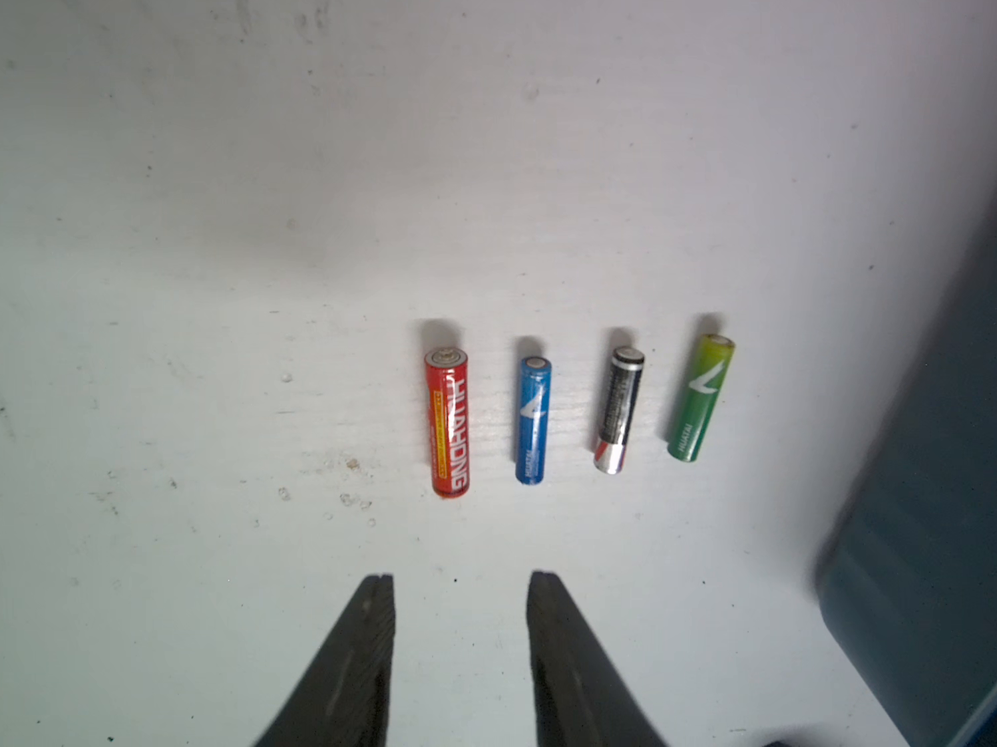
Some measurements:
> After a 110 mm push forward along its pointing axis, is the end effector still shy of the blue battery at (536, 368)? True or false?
false
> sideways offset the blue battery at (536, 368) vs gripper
right: 22 mm
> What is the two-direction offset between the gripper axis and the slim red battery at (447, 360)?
left: 6 mm / up: 22 mm
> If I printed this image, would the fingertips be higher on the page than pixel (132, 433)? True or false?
false
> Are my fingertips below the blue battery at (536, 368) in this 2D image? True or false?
true
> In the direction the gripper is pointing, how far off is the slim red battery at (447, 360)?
57 mm
